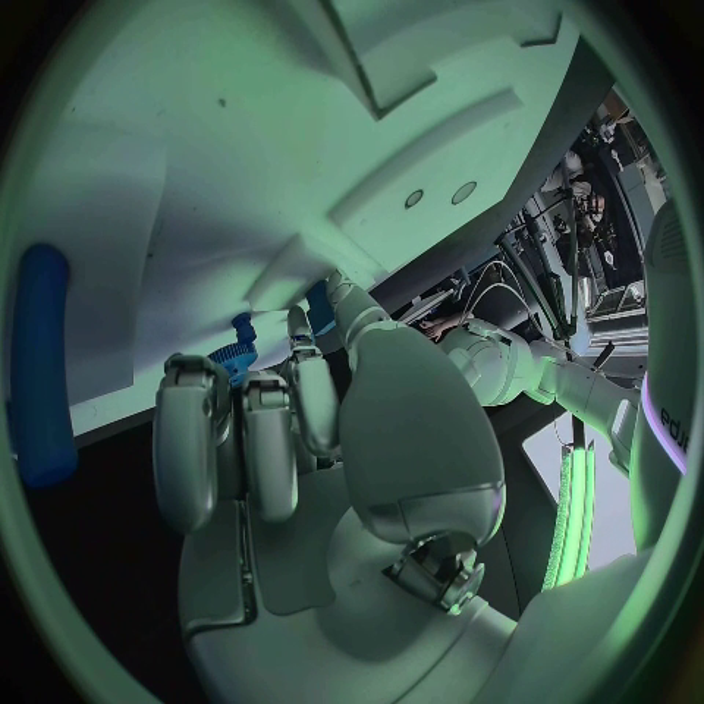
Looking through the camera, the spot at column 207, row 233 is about 58 millimetres away.
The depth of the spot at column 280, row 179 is 59 millimetres.
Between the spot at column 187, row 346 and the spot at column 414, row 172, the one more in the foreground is the spot at column 414, row 172.
